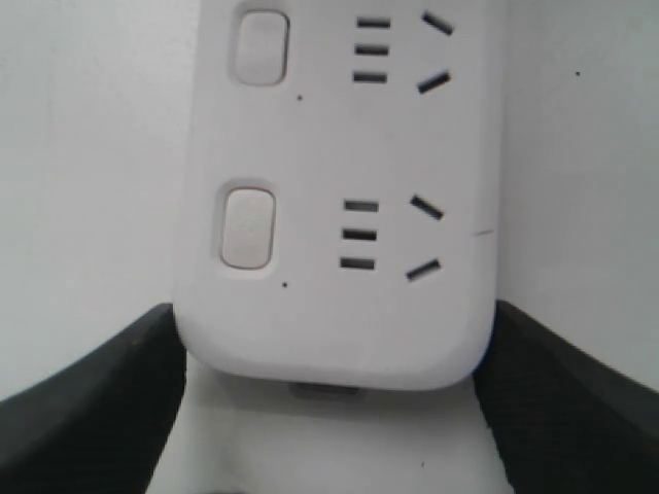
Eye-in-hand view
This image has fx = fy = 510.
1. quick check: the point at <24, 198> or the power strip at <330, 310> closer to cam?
The power strip at <330, 310>
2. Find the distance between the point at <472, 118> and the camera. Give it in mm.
112 mm
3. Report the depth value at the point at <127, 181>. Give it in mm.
144 mm
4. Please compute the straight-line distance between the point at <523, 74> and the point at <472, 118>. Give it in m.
0.042 m
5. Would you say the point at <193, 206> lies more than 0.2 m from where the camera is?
No
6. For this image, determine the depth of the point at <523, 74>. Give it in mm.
142 mm
